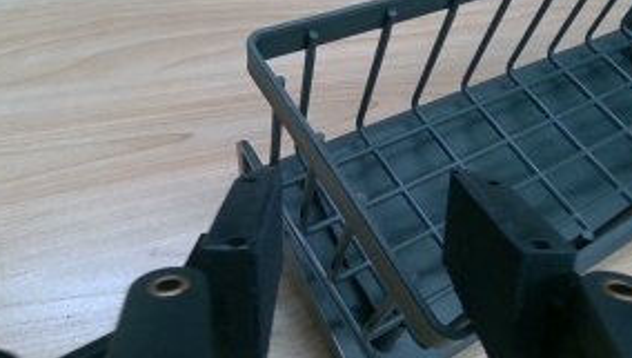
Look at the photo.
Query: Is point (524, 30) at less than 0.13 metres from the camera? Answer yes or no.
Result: No.
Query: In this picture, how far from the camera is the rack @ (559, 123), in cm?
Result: Roughly 21.8 centimetres.
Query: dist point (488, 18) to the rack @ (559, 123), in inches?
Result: Roughly 4.7 inches.
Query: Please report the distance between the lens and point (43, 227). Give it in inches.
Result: Roughly 7.9 inches.
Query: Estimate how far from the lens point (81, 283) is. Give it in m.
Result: Roughly 0.190 metres.
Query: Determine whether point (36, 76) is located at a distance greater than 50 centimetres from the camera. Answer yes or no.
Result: No.
